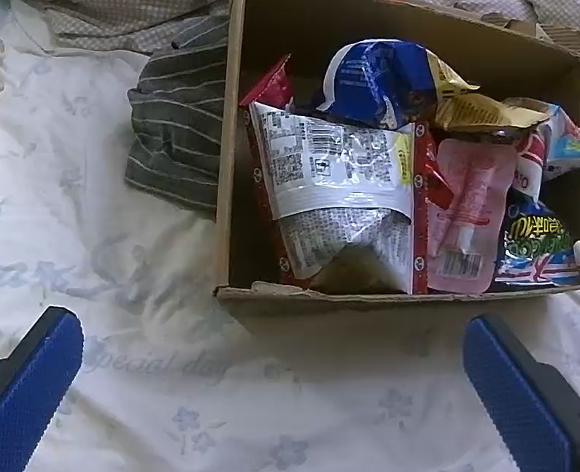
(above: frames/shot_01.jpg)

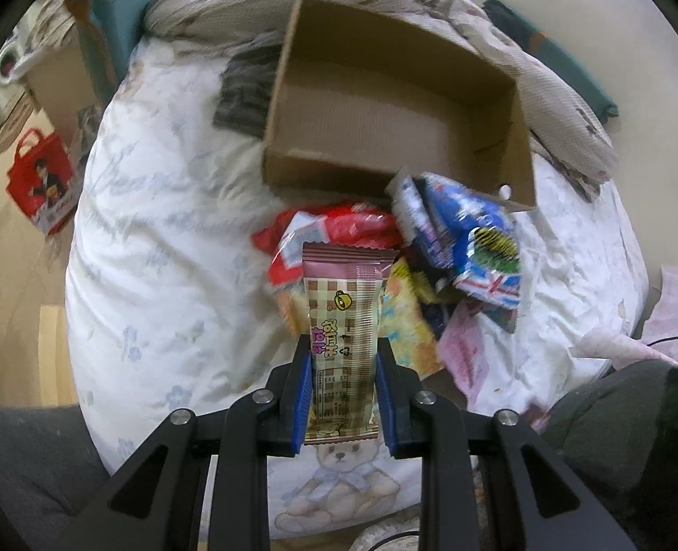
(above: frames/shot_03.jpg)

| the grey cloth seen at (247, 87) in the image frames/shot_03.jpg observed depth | 0.25 m |
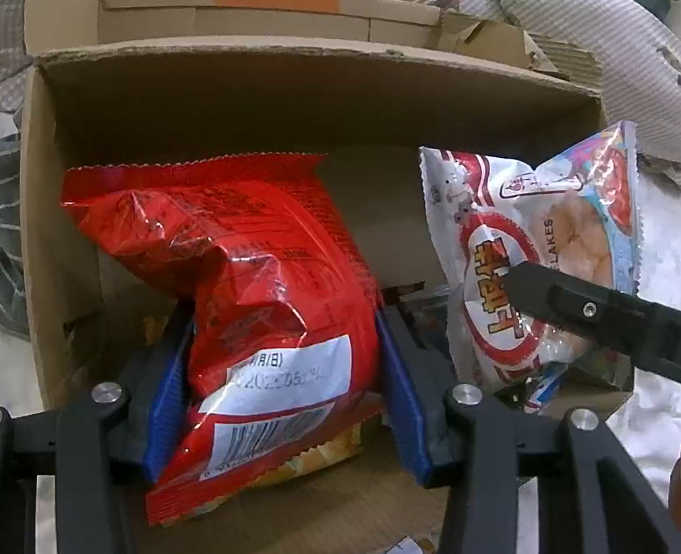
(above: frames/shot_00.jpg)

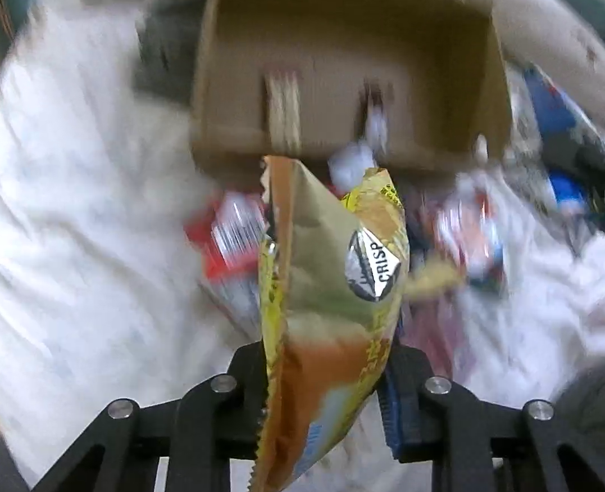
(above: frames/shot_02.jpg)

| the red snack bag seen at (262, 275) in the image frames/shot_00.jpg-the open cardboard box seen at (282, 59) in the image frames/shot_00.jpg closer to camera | the red snack bag |
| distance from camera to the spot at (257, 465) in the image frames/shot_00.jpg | 0.09 m |
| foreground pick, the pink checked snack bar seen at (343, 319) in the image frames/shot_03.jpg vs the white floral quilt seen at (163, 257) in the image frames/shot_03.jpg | the pink checked snack bar |
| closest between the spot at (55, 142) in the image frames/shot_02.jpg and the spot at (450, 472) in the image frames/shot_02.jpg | the spot at (450, 472) in the image frames/shot_02.jpg |
